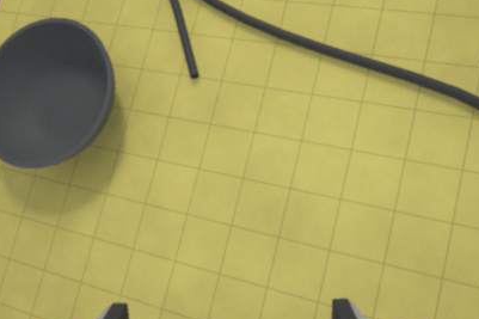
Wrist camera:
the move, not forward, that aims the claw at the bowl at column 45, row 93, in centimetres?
left: 13.6 and up: 9.1
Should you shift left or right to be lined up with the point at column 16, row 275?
left
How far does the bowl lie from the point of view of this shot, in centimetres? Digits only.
26.8
